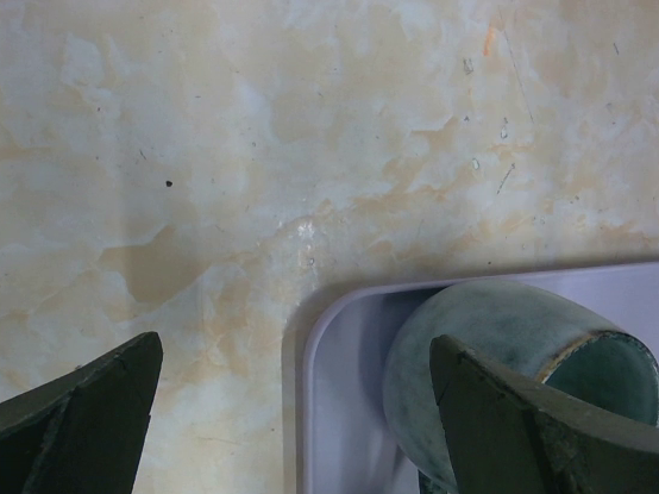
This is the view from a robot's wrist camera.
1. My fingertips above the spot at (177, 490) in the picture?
Yes.
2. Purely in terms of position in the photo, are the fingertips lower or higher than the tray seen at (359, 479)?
Higher.
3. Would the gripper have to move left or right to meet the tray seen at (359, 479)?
Right.
